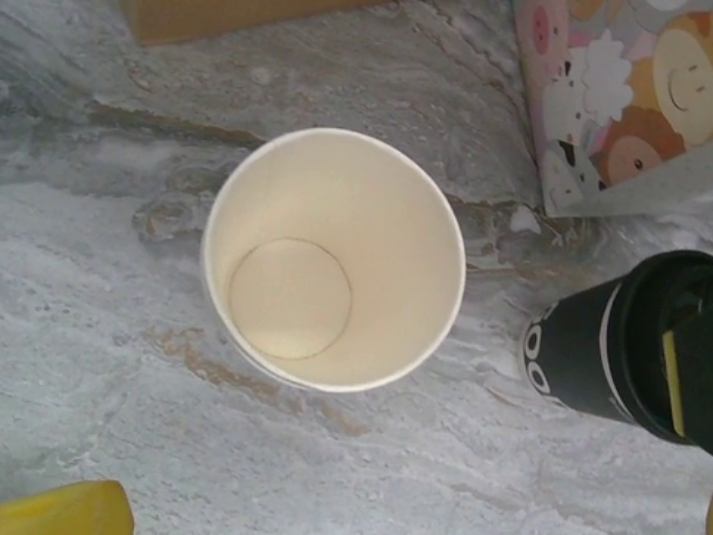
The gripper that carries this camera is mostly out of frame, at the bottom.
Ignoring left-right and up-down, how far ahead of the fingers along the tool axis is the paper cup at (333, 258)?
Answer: 0.206 m
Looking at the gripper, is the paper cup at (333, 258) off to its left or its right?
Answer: Left
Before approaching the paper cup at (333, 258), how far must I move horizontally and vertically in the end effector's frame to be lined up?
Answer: 0.042 m left; 0.041 m down
